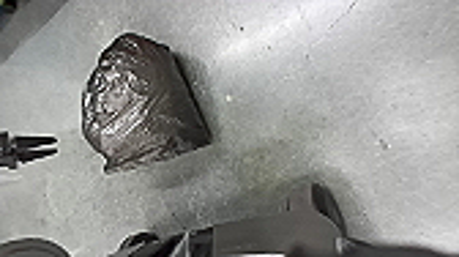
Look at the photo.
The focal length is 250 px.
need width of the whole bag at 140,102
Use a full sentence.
From the image, the width of the whole bag at 140,102 is estimated at 26.6 centimeters.
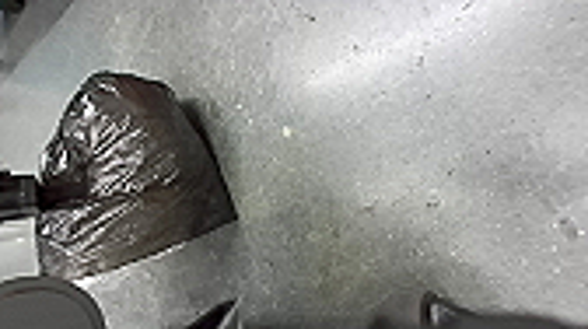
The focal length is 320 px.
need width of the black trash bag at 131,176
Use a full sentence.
From the image, the width of the black trash bag at 131,176 is estimated at 24.4 centimeters.
